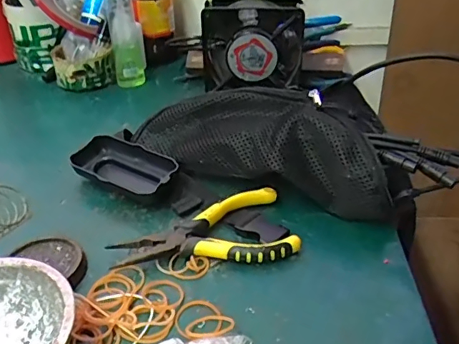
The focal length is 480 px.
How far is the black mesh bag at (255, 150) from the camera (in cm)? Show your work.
Opposite edges: (162, 109), (411, 186)
Real size across the view ≈ 25.0 cm
Size in the image = √((411 - 162)² + (186 - 109)²) = 261 px
Depth = focal length × real size / size in the image = 480 × 25.0 / 261 = 46.0 cm
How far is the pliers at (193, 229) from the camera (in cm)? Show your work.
Opposite edges: (106, 247), (301, 242)
Real size across the view ≈ 16.5 cm
Size in the image = √((301 - 106)² + (247 - 242)²) = 195 px
Depth = focal length × real size / size in the image = 480 × 16.5 / 195 = 40.6 cm
